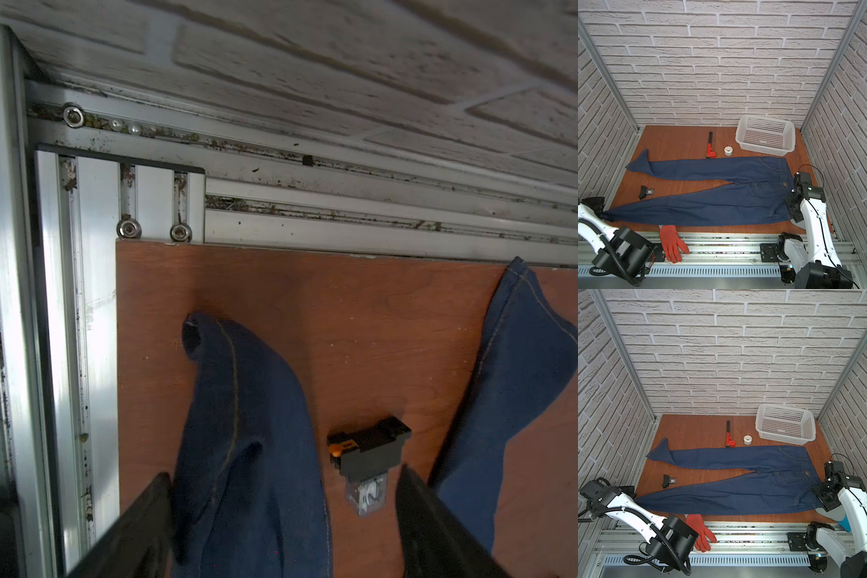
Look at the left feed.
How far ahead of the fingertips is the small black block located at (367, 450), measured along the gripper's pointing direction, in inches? ~4.7 in.
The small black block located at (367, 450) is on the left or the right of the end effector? Right.
